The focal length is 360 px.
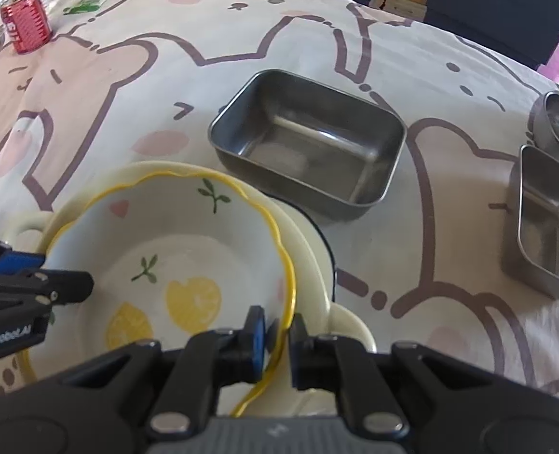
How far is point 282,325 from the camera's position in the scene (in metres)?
0.127

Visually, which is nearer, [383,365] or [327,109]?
[383,365]

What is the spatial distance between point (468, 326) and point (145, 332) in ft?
0.739

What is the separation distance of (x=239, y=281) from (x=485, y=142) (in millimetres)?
317

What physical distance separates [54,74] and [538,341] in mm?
586

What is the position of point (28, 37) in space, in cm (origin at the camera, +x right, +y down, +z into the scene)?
(-35.6, -27.4, 36.6)

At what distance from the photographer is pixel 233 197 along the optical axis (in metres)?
0.168

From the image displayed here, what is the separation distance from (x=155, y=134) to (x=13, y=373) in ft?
0.788

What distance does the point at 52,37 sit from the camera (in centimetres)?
39.9

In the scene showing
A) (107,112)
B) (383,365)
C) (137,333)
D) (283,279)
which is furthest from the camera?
(107,112)

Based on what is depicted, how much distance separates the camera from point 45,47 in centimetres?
38.8

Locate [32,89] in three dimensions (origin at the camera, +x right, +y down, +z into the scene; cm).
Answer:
(-30.0, -17.0, 33.8)

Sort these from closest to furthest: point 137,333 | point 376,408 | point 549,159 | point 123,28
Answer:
point 376,408 < point 137,333 < point 549,159 < point 123,28

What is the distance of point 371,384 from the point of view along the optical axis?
69mm

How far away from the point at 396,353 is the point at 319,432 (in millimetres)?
37

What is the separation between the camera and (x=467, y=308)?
0.811 ft

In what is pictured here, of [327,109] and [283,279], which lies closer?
[283,279]

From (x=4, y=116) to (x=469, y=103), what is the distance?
0.555 m

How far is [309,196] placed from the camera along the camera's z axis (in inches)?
9.73

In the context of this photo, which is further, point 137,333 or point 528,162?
point 528,162

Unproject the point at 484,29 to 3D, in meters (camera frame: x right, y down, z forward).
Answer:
(0.553, -0.537, 0.743)

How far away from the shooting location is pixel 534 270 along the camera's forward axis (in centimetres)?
22.5

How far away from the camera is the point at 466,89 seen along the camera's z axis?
0.376 meters
